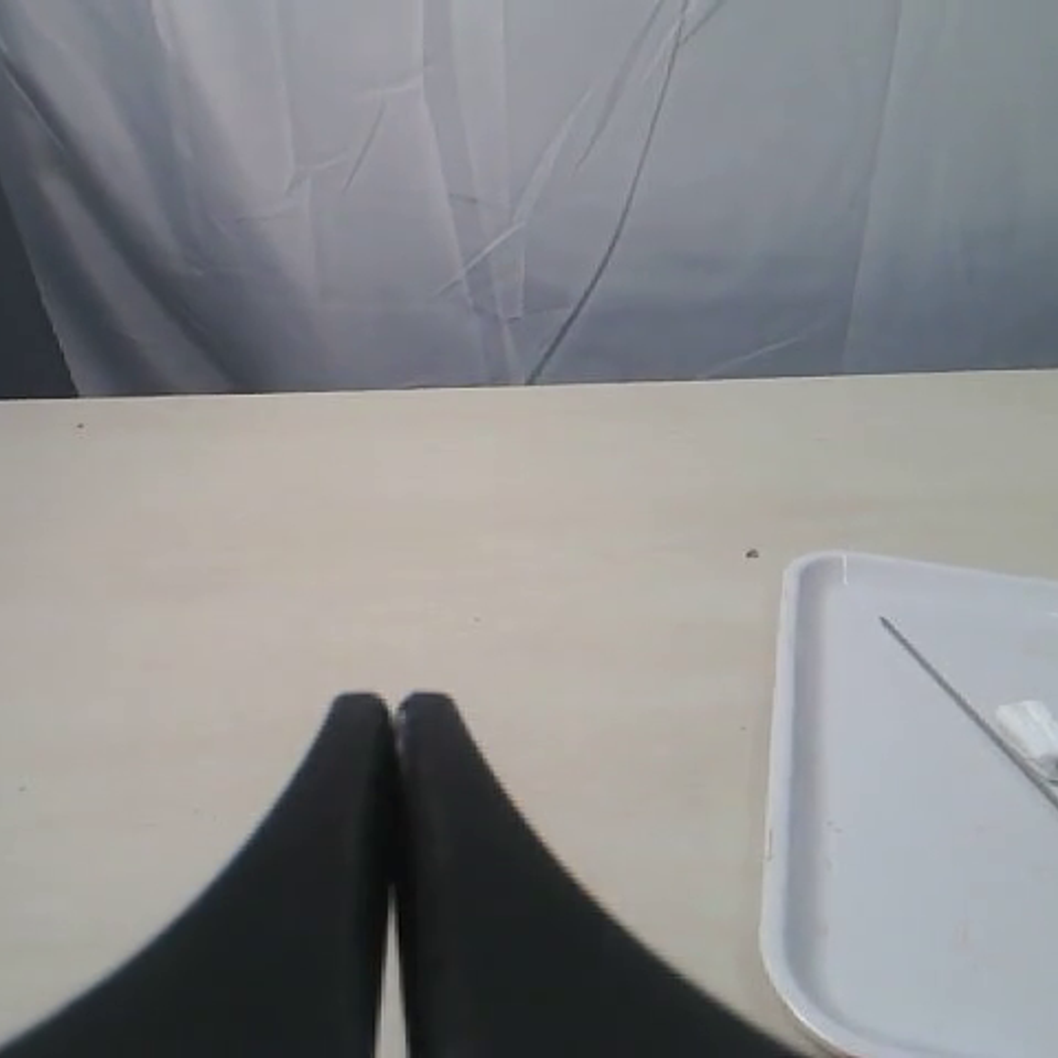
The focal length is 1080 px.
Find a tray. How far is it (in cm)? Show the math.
Position in the image: (929, 887)
Opposite edges: (768, 805), (1050, 805)
Apparent size = 1050 - 768 = 282 px
Physical size ~ 9.6 cm
Distance = focal length * physical size / apparent size = 1080 * 9.6 / 282 = 36.8 cm
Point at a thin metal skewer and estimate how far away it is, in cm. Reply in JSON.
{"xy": [1028, 770], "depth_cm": 37.9}
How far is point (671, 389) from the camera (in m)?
0.690
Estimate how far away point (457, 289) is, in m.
0.804
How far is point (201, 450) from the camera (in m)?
0.634
